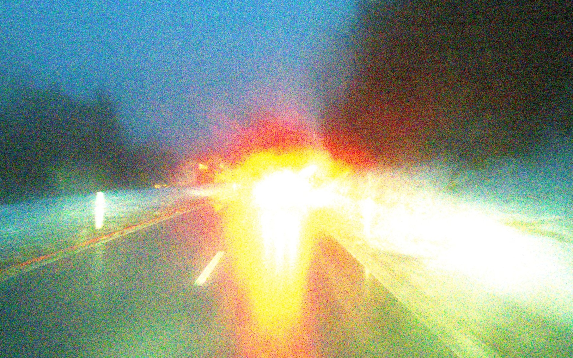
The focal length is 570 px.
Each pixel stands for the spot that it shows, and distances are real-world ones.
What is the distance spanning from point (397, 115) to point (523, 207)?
22266 mm

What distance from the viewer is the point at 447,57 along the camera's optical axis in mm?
19386

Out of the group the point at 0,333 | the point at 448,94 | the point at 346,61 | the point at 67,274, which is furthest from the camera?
the point at 346,61

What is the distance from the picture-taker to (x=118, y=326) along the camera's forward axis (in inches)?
231

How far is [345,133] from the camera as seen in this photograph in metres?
52.9

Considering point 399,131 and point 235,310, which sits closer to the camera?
point 235,310

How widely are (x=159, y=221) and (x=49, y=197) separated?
10.6 m

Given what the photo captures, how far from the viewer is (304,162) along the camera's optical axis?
65040 millimetres

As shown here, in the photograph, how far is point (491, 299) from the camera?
7.20 metres

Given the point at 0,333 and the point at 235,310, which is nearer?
the point at 0,333

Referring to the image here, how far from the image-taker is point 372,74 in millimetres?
29310

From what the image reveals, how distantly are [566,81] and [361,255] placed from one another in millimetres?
8241

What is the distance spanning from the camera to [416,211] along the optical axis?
16675mm

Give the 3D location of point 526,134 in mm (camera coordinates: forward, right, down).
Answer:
(14374, 6067, -1061)

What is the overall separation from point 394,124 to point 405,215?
507 inches

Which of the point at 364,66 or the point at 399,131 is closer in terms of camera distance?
the point at 399,131

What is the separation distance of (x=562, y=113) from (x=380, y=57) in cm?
1492

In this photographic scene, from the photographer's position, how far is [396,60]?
26568mm

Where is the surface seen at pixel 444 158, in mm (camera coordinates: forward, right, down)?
(19281, 5333, -649)

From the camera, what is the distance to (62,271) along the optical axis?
9.13 m

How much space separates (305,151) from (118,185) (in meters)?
50.1

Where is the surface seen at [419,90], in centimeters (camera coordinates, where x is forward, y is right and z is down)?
(2328, 545, -345)

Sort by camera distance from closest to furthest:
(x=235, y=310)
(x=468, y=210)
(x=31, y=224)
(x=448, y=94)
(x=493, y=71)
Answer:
(x=235, y=310) → (x=468, y=210) → (x=31, y=224) → (x=493, y=71) → (x=448, y=94)
